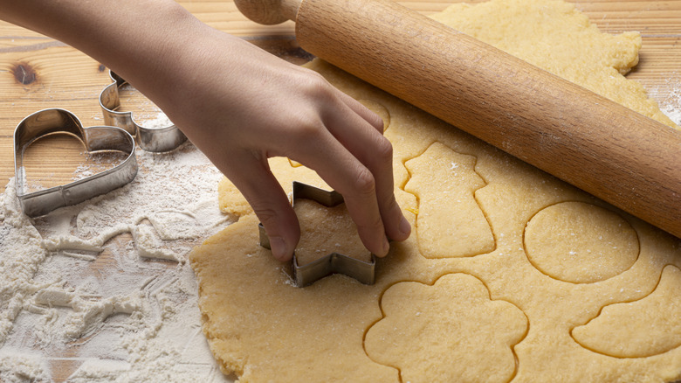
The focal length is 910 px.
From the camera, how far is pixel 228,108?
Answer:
The camera is 41.8 centimeters from pixel 228,108.
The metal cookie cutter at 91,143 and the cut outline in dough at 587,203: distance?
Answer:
It's about 28.6 centimeters.
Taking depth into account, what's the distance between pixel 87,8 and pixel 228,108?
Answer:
8.9 centimeters or so.
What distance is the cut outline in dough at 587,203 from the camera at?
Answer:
About 49.9 centimeters from the camera.
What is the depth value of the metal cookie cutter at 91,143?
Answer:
53.7 centimeters from the camera.
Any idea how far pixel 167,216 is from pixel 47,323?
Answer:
Roughly 8.7 centimeters in a straight line.
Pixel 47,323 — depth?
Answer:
45.7 centimeters.
